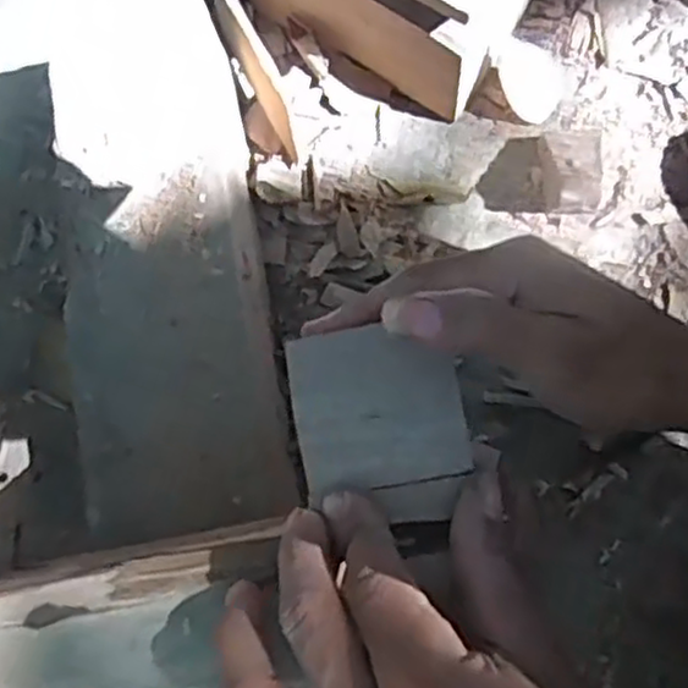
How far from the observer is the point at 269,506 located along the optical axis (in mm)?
482

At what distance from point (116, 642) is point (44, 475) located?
377 mm

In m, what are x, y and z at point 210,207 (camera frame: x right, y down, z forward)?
(-0.080, -0.084, 0.517)

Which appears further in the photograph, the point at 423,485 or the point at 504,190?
the point at 504,190

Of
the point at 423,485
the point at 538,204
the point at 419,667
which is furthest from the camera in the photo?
the point at 538,204

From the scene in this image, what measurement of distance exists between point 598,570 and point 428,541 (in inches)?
12.96

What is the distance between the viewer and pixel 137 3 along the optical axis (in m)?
0.69

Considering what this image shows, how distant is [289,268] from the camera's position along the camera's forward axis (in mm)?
631

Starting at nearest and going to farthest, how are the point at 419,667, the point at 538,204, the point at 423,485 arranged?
the point at 419,667, the point at 423,485, the point at 538,204

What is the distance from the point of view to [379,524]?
0.29 m

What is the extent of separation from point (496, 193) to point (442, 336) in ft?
1.25

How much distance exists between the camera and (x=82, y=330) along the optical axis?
1.660 feet

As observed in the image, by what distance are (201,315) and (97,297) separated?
0.06 metres

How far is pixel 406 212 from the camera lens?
2.122ft

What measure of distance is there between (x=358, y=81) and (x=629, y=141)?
0.22 meters

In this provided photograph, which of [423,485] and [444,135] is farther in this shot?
[444,135]

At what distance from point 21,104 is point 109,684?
527 millimetres

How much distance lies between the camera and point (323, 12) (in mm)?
615

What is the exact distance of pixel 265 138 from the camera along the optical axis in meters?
0.65

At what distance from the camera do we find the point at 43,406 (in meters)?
0.66

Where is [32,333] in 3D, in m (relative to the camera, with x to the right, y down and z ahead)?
(-0.237, -0.011, 0.670)

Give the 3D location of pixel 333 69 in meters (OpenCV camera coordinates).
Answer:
(-0.008, -0.220, 0.668)
